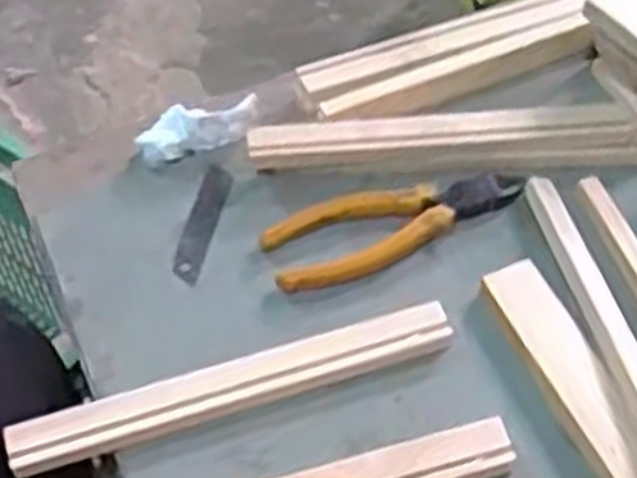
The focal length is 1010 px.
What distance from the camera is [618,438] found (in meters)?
0.490

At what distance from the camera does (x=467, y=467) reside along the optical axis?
0.485m

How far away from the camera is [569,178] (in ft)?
1.959

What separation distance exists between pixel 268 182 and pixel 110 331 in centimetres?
12.8

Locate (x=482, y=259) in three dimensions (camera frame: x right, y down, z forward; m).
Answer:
(0.090, 0.011, 0.556)

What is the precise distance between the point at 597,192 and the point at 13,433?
0.340 m

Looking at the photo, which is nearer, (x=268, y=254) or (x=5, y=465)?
(x=5, y=465)

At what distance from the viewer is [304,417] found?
0.514 metres

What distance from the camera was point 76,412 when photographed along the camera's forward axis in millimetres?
506

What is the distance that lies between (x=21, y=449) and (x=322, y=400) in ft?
0.487

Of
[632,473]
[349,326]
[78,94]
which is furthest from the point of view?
[78,94]

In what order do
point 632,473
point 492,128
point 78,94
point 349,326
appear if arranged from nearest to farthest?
1. point 632,473
2. point 349,326
3. point 492,128
4. point 78,94

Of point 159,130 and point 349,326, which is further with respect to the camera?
point 159,130

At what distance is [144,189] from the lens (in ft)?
1.988

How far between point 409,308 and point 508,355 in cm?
5.7

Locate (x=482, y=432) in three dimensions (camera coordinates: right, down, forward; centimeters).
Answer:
(8.0, 9.4, 49.3)

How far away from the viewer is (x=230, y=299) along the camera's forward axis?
1.834ft

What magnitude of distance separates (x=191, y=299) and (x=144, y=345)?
3.8cm

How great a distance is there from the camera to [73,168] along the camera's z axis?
623 mm

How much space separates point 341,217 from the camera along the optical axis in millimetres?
581

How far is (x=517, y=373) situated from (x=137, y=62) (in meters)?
0.972

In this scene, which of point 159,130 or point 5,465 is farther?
point 159,130

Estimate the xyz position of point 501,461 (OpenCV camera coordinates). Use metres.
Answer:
(0.088, 0.107, 0.488)
